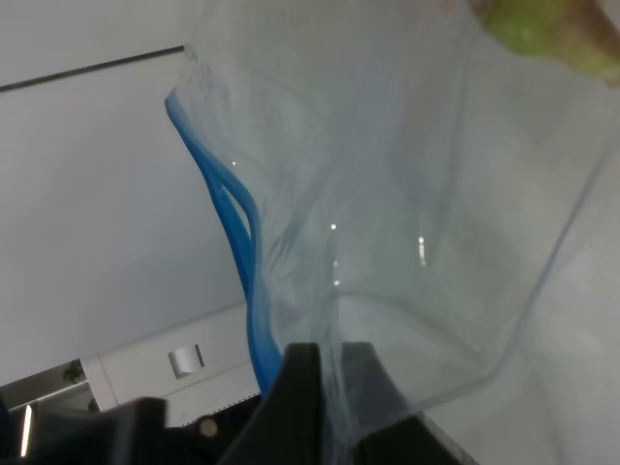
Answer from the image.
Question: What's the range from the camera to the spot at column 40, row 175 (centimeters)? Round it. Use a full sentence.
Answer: From the viewpoint of this photo, the spot at column 40, row 175 is 74 centimeters away.

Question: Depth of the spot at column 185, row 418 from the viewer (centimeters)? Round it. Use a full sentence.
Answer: The camera is separated from the spot at column 185, row 418 by 134 centimeters.

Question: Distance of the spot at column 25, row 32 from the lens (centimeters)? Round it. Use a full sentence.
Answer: In camera coordinates, the spot at column 25, row 32 has a depth of 65 centimeters.

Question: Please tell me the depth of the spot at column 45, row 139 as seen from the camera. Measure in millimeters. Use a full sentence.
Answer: The camera is separated from the spot at column 45, row 139 by 719 millimeters.

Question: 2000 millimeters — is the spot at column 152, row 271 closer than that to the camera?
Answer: yes

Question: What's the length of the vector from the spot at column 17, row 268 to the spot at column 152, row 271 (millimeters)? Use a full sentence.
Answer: The estimated distance from the spot at column 152, row 271 to the spot at column 17, row 268 is 174 millimeters.

